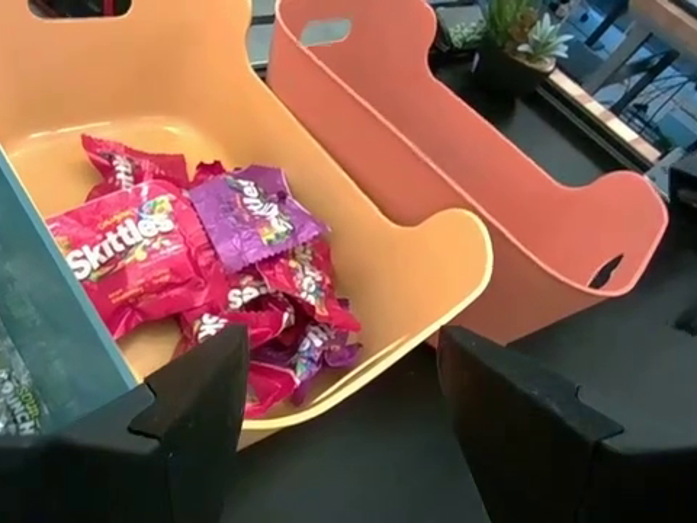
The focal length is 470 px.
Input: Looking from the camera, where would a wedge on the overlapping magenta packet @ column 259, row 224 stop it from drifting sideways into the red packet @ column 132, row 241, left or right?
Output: Left.
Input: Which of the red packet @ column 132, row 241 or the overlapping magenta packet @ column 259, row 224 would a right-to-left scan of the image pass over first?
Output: The overlapping magenta packet.
